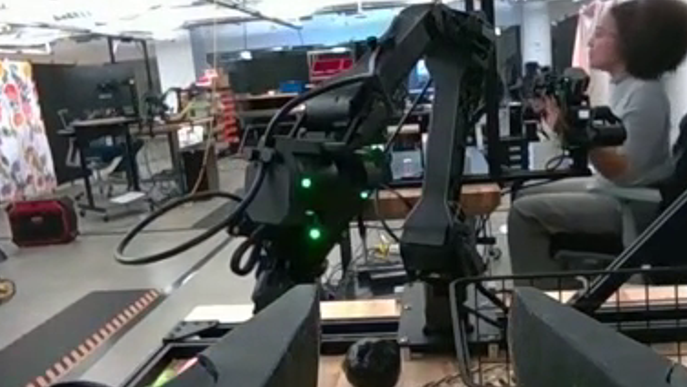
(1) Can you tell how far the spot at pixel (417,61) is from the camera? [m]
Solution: 0.58 metres.
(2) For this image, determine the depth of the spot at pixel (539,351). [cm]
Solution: Roughly 9 centimetres from the viewpoint.
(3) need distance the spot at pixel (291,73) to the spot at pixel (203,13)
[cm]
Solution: The distance is about 94 centimetres.
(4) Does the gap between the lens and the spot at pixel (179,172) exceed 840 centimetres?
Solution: No
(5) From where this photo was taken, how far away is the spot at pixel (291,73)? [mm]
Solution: It's about 5513 millimetres away.
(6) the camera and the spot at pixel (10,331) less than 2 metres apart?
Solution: No
